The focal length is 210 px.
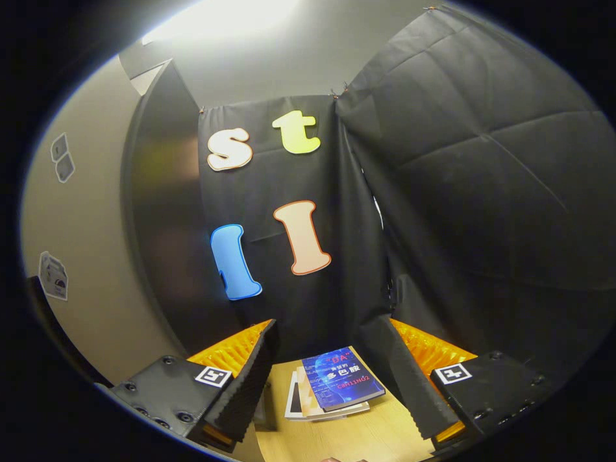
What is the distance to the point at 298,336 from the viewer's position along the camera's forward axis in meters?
0.77

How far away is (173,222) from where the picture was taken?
0.33m

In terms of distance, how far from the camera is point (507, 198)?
0.875ft

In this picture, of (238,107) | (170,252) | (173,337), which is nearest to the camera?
(173,337)

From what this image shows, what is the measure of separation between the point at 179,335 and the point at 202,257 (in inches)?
9.42

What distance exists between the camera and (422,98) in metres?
0.39

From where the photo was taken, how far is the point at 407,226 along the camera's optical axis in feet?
2.06

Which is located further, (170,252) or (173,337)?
(170,252)

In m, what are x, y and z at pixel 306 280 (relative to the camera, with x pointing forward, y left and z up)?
(0.788, 0.007, -0.219)

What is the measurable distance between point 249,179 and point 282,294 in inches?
20.51

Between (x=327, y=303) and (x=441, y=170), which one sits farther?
(x=327, y=303)

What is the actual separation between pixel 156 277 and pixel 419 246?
26.79 inches

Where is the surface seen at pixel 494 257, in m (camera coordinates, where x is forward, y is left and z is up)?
(0.330, -0.422, -0.069)

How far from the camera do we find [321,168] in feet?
2.75

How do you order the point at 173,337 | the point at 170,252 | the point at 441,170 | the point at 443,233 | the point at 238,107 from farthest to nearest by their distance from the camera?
the point at 238,107 > the point at 443,233 > the point at 441,170 > the point at 170,252 > the point at 173,337

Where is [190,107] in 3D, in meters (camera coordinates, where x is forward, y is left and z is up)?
(0.413, 0.340, 0.387)

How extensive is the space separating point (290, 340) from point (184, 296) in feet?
2.04

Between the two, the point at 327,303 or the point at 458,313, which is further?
the point at 327,303

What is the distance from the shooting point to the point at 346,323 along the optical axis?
82.6 cm

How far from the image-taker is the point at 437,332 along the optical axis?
58.1 cm

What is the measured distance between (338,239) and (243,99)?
903mm

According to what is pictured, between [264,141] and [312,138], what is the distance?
21.2cm

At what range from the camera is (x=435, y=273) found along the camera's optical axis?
54.9cm
